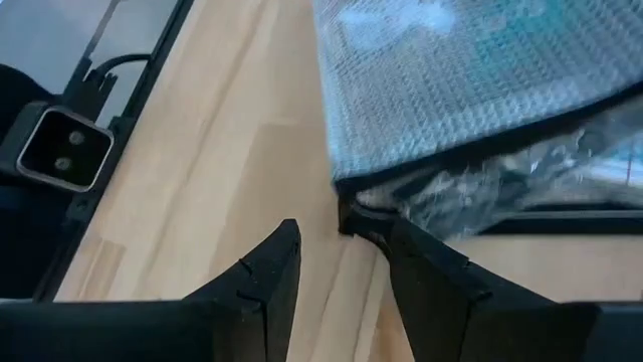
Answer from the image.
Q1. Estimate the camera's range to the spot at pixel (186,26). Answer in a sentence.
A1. The camera is separated from the spot at pixel (186,26) by 0.27 m.

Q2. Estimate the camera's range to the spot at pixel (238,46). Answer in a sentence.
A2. The camera is separated from the spot at pixel (238,46) by 0.24 m.

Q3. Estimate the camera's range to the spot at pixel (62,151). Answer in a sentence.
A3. The camera is separated from the spot at pixel (62,151) by 0.20 m.

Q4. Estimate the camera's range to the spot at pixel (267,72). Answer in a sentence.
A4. The camera is separated from the spot at pixel (267,72) by 0.22 m.

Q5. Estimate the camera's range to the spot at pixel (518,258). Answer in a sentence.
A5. The camera is separated from the spot at pixel (518,258) by 0.14 m.

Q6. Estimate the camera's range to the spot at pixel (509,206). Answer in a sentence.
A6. The camera is separated from the spot at pixel (509,206) by 0.13 m.

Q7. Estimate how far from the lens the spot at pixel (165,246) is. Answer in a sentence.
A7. The camera is separated from the spot at pixel (165,246) by 0.20 m.

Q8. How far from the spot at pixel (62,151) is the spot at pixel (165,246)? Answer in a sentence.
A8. Measured point to point, the spot at pixel (165,246) and the spot at pixel (62,151) are 0.09 m apart.

